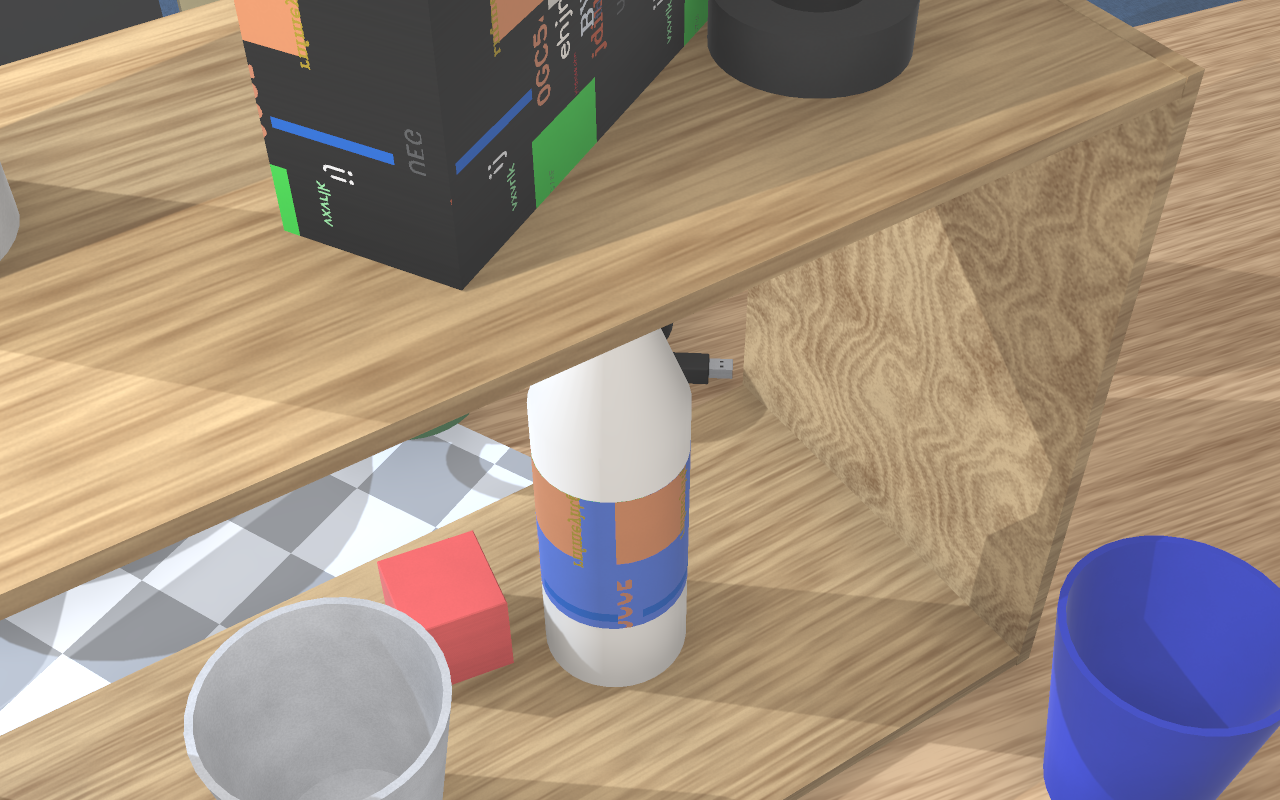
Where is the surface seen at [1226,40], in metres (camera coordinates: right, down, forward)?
(0.390, -0.239, 0.988)

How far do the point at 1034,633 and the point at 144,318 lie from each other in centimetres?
40.4

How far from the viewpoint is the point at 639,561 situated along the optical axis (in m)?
0.56

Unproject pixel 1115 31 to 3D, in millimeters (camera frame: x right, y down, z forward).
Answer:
(143, -111, 446)

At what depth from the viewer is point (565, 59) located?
14.67 inches

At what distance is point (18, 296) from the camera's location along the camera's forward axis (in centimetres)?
36.2

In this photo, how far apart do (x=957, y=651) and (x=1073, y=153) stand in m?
0.24

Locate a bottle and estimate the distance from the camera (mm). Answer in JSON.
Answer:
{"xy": [614, 510], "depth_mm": 538}

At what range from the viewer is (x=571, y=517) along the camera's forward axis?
0.55 m

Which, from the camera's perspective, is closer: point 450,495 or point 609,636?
point 609,636

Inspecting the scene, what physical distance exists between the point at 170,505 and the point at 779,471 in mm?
422

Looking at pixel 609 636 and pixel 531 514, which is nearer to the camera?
pixel 609 636

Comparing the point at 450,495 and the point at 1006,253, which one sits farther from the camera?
the point at 450,495

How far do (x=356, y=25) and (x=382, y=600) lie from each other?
1.220ft

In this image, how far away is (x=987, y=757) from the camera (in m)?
0.60

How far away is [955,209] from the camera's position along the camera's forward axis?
544mm

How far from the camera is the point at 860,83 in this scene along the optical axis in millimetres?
421

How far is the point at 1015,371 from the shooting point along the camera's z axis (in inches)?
21.71
